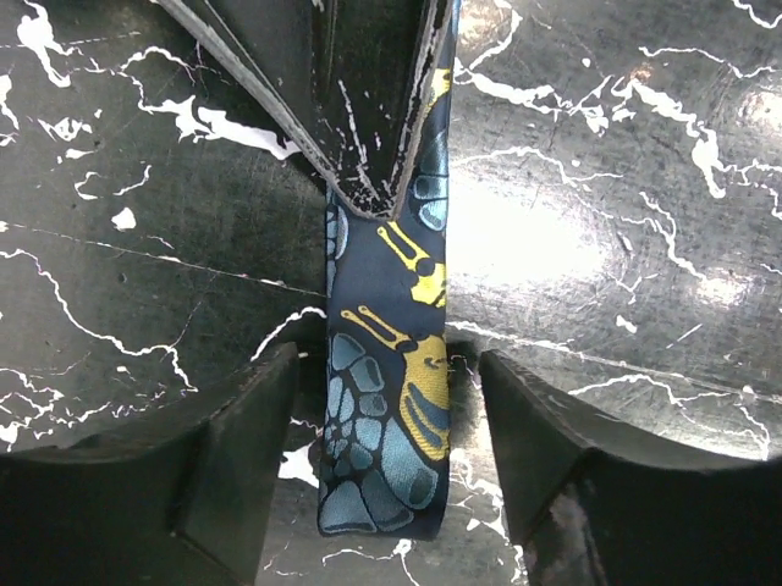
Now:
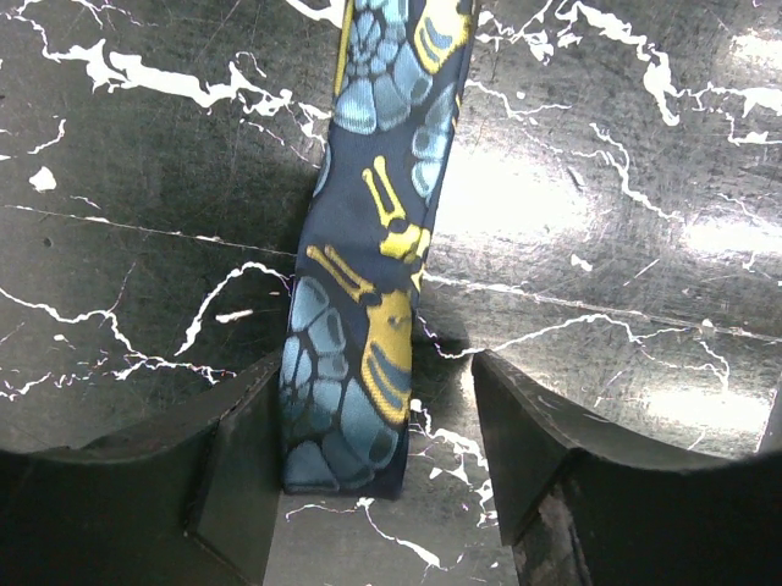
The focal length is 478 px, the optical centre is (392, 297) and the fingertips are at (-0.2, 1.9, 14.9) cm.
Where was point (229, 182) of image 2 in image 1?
[296, 230]
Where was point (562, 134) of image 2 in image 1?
[613, 201]
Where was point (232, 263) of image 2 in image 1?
[292, 307]
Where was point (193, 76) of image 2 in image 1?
[272, 131]
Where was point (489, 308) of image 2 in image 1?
[535, 363]
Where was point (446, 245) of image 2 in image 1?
[497, 301]
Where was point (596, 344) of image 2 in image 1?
[638, 404]
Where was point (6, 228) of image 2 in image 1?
[86, 263]
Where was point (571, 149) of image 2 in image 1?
[621, 215]
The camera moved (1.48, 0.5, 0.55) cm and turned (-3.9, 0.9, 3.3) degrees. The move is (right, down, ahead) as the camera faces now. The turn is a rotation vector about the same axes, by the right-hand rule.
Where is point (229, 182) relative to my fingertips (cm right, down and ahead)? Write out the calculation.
Same point in image 1: (296, 230)
Lens distortion: small
With the camera's turn undone = (296, 230) rotated by (3.9, -0.9, -3.3) degrees = (282, 202)
Disparity in x = 282 - 229 = 53 px
Pixels from centre = 282 - 392 = -110 px
Depth = (focal length * move right - pixels from centre * move ahead) / disparity = (478 * 1.48 - (-110) * 0.55) / 53 = (707.44 - (-60.5)) / 53 = 767.94 / 53 = 14.5 cm
Right of the camera = (x - centre x) * depth / focal length = (229 - 392) * 14.5 / 478 = -4.9 cm
Down from the camera = (y - centre y) * depth / focal length = (182 - 297) * 14.5 / 478 = -3.5 cm
Offset = (right, down, depth) - fingertips = (-4.9, -3.5, 14.5) - (-0.2, 1.9, 14.9) = (-4.7, -5.4, -0.4) cm
Between the fingers? no
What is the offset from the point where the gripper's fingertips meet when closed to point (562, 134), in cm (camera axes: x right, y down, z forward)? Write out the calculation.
Same point in image 1: (613, 201)
Lens distortion: small
With the camera's turn undone = (613, 201) rotated by (3.9, -0.9, -3.3) degrees = (601, 155)
Disparity in x = 601 - 562 = 39 px
Pixels from centre = 601 - 392 = 209 px
Depth = (focal length * move right - pixels from centre * move ahead) / disparity = (478 * 1.48 - 209 * 0.55) / 39 = (707.44 - 114.95) / 39 = 592.49 / 39 = 15.2 cm
Right of the camera = (x - centre x) * depth / focal length = (562 - 392) * 15.2 / 478 = 5.4 cm
Down from the camera = (y - centre y) * depth / focal length = (134 - 297) * 15.2 / 478 = -5.2 cm
Offset = (right, down, depth) - fingertips = (5.4, -5.2, 15.2) - (-0.2, 1.9, 14.9) = (5.6, -7.1, 0.3) cm
Between the fingers? no
